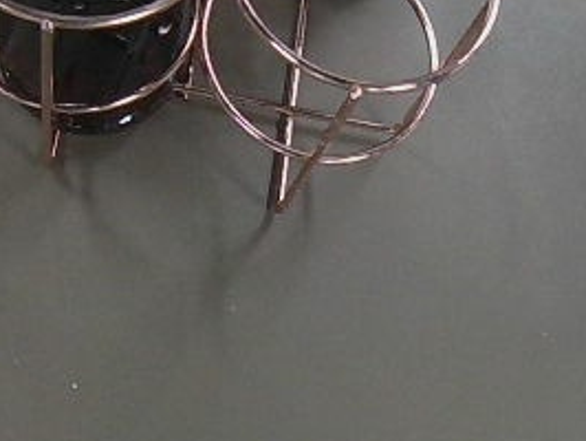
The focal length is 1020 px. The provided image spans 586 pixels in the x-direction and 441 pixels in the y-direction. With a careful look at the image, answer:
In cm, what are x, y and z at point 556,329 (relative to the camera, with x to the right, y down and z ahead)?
(10.9, 4.5, 41.7)

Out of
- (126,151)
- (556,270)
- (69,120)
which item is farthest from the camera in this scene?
(556,270)

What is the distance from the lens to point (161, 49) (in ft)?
1.150

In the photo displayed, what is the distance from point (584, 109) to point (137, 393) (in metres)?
0.231

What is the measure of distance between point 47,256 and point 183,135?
0.234 ft

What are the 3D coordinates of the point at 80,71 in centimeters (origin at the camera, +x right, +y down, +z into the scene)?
(-6.9, -4.8, 33.9)

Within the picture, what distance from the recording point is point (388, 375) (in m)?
0.395

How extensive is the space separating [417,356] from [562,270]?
0.251ft

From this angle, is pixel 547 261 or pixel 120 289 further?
pixel 547 261

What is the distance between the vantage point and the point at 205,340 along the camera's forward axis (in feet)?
1.259

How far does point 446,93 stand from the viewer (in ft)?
1.438

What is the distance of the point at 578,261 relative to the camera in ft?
1.405

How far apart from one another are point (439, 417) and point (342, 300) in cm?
5.9

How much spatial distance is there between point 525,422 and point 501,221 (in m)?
0.084

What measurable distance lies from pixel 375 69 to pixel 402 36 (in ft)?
0.068

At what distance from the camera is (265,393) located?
383 millimetres

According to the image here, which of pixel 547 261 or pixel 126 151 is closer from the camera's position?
pixel 126 151

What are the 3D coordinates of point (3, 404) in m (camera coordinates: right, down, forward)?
(-0.101, 0.064, 0.361)

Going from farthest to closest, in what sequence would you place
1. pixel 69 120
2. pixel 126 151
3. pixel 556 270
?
pixel 556 270 → pixel 126 151 → pixel 69 120

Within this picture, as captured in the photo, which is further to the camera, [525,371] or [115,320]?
[525,371]

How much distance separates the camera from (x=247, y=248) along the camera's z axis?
0.398m

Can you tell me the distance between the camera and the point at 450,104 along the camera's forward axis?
43.7cm

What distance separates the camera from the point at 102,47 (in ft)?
1.087
